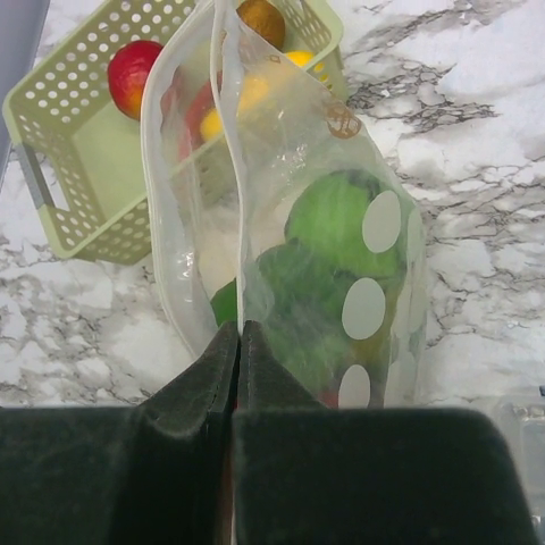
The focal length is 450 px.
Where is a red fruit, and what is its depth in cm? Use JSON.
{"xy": [128, 68], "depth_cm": 40.6}
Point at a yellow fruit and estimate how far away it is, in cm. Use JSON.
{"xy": [260, 16], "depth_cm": 39.4}
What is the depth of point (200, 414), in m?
0.076
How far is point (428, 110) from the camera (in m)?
0.365
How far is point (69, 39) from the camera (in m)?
0.427
